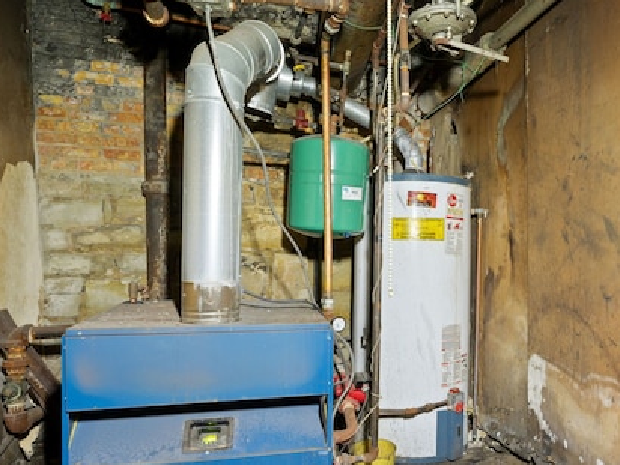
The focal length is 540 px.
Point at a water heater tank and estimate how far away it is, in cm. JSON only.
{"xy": [425, 315], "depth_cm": 224.4}
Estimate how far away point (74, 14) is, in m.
2.406
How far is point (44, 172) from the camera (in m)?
2.364
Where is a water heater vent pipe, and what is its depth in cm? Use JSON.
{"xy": [217, 167], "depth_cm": 148.7}
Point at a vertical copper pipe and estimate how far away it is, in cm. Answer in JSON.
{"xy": [327, 179], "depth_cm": 179.0}
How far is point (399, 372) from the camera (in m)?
2.233
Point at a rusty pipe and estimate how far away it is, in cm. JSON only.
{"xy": [157, 176], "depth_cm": 242.7}
